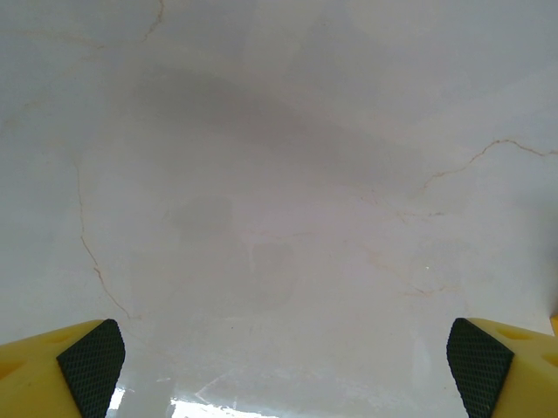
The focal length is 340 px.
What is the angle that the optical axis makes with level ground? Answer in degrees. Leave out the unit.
78
